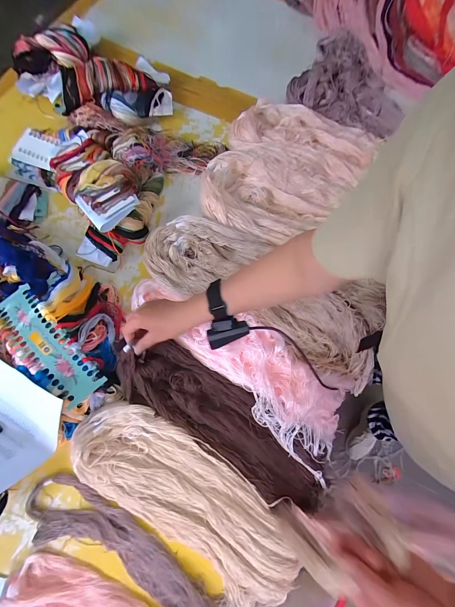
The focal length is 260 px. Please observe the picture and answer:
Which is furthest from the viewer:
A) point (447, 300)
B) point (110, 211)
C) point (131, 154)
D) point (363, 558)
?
point (131, 154)

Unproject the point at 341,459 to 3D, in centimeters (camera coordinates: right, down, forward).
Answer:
(48.5, 66.3, 107.4)

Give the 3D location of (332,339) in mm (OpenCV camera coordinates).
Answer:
(210, 72, 510)

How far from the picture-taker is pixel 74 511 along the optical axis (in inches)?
19.11

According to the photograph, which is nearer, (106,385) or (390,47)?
(106,385)

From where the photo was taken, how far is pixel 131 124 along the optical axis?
744 mm

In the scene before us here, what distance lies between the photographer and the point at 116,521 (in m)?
0.470

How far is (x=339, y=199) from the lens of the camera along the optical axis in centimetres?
62.2

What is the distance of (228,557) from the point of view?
0.429 m

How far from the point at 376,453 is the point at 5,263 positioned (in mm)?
1413

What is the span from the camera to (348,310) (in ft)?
1.631

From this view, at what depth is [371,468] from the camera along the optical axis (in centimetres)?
107.3

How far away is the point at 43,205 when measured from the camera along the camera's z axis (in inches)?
27.62

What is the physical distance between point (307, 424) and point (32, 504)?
1.734 ft

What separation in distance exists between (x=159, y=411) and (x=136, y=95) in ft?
2.696

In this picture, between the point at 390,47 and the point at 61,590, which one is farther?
the point at 390,47

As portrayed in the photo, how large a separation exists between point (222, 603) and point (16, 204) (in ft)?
3.033

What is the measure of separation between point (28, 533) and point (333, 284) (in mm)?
691

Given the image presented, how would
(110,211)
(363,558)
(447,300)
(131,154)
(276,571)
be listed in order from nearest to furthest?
(447,300), (363,558), (276,571), (110,211), (131,154)

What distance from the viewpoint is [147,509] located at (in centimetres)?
45.4

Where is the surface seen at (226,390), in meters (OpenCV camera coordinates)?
(0.000, 0.172, 0.511)

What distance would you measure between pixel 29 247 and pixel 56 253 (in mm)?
50

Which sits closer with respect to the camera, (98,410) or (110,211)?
(98,410)
